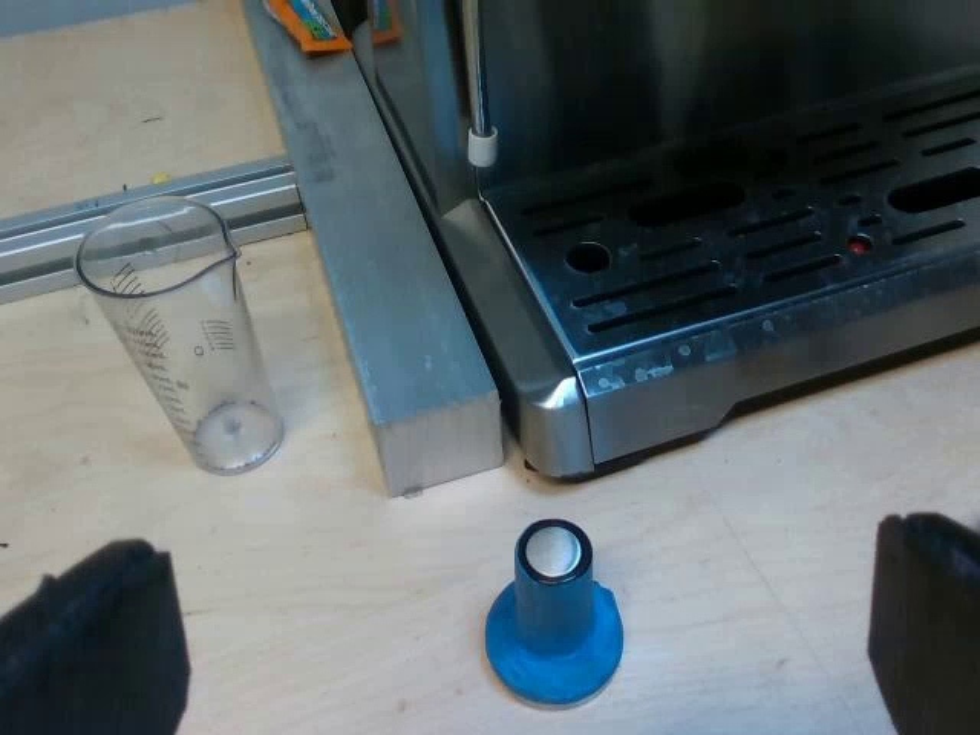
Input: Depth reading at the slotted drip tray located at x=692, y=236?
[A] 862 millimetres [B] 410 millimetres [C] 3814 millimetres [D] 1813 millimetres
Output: [B]
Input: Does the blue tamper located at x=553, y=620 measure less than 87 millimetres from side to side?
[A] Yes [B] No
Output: [A]
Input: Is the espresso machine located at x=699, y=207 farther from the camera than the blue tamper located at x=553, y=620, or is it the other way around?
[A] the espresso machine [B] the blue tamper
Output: [A]
